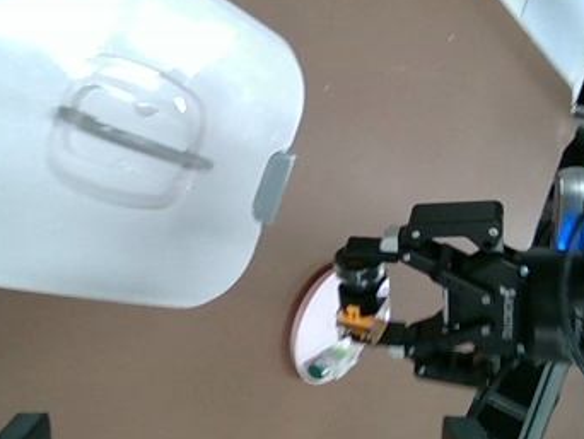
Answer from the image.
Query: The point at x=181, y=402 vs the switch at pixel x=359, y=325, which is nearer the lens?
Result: Between the switch at pixel x=359, y=325 and the point at x=181, y=402, the nearer to the camera turns out to be the switch at pixel x=359, y=325.
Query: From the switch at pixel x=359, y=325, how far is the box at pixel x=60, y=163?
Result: The box at pixel x=60, y=163 lies at a distance from the switch at pixel x=359, y=325 of about 232 millimeters.
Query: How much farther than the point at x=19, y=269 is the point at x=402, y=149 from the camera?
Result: Measured from the camera, the point at x=402, y=149 sits behind the point at x=19, y=269 by 557 millimeters.
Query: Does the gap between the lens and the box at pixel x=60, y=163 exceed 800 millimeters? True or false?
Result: false
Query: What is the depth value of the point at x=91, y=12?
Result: The range from the camera to the point at x=91, y=12 is 408 millimeters.
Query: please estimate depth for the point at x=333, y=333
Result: The range from the camera to the point at x=333, y=333 is 965 millimeters.
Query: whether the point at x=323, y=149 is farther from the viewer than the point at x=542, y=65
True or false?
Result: false
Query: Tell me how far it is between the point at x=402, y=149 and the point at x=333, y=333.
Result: distance from the point at x=402, y=149 to the point at x=333, y=333 is roughly 288 millimeters
